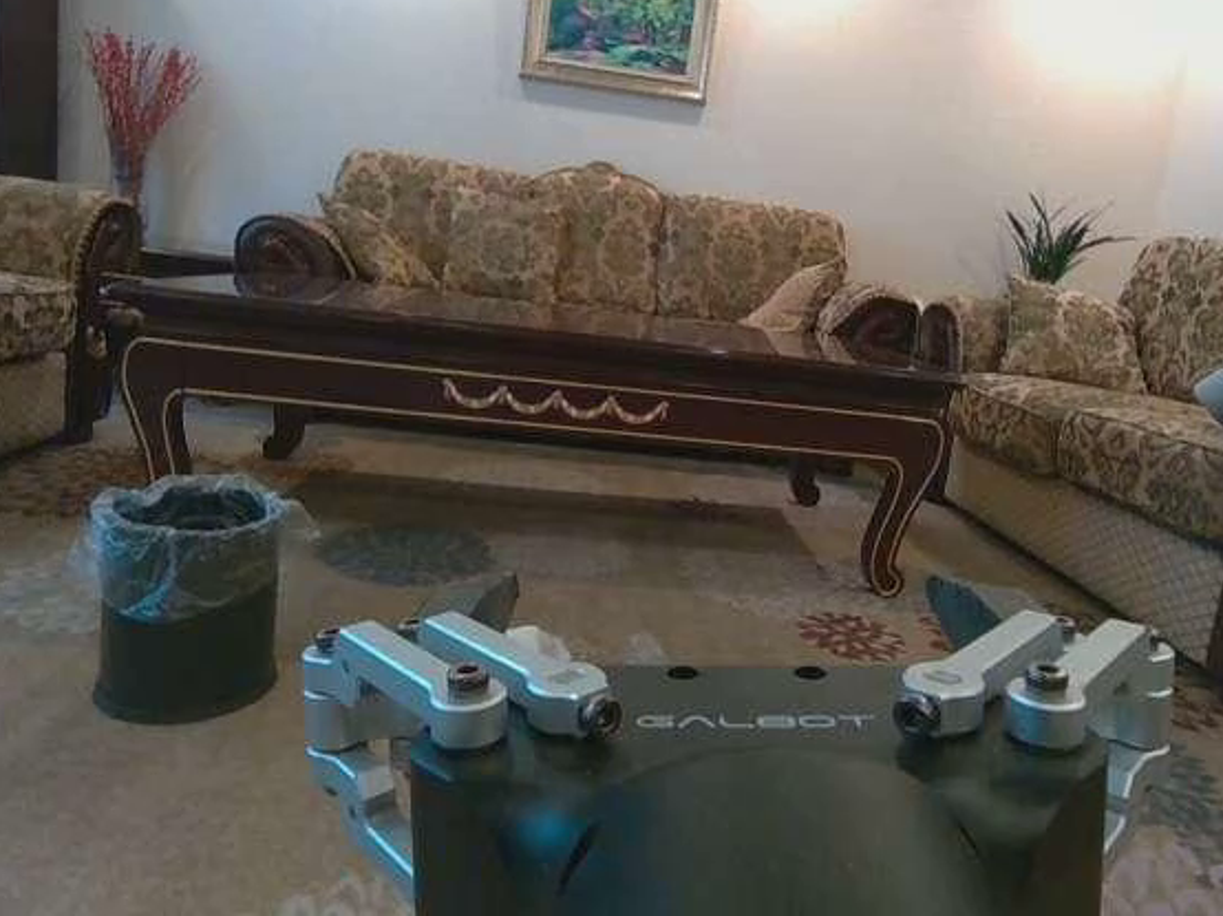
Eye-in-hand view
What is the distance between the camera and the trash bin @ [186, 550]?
Around 109.4cm
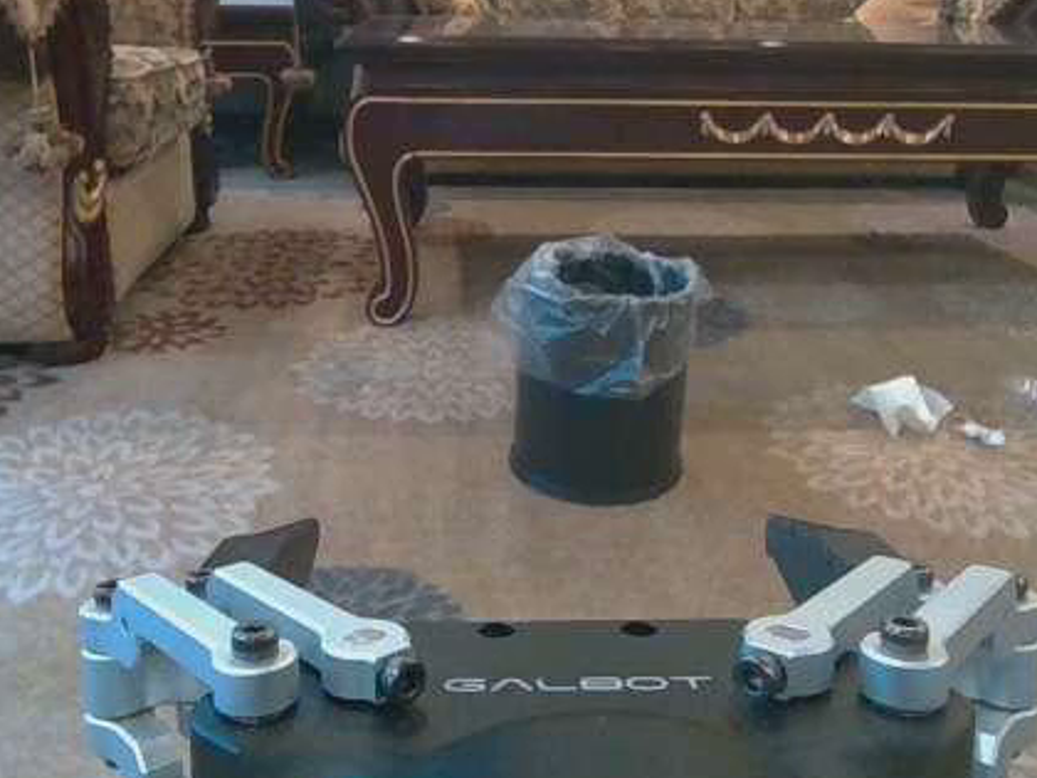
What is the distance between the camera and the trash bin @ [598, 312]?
Around 110.2cm
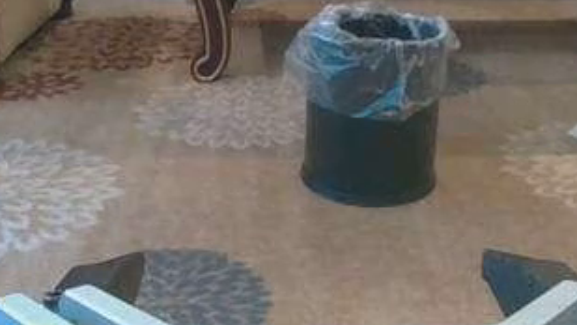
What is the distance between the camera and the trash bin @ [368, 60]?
Around 107.7cm
